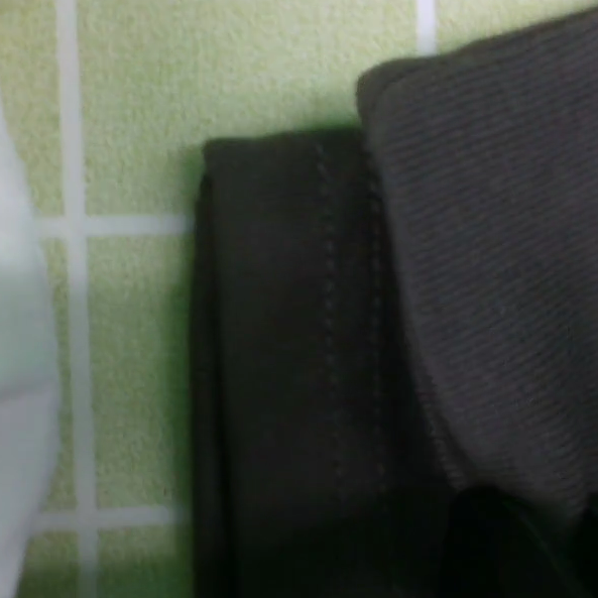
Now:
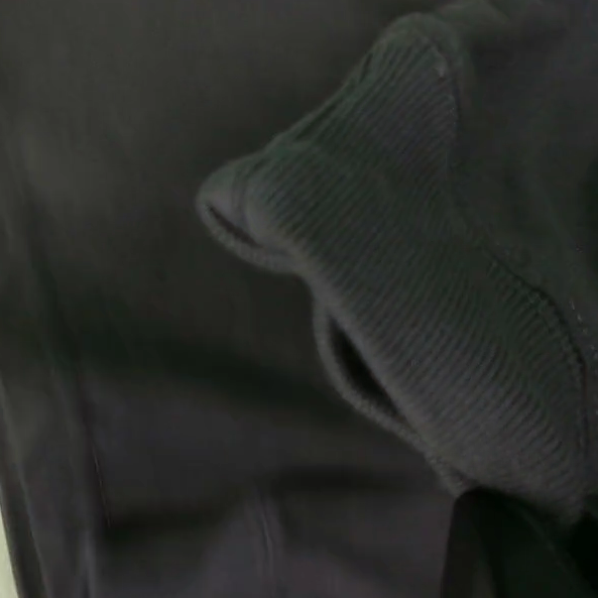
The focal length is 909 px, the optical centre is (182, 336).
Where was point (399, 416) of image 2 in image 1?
on the gripper
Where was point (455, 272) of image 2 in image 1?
moved
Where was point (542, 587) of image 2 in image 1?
on the gripper
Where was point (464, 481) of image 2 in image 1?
on the gripper
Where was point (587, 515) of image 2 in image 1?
on the gripper
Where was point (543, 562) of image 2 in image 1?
on the gripper
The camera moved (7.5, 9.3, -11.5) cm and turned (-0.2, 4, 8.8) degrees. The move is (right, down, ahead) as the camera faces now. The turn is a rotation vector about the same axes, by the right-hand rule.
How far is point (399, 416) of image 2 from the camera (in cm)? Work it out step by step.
Same point in image 1: it moves with the camera, so can't triangulate
Depth ≈ 11.3 cm
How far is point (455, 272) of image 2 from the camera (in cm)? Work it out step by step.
Same point in image 1: it moved, so can't triangulate
Depth ≈ 11.1 cm
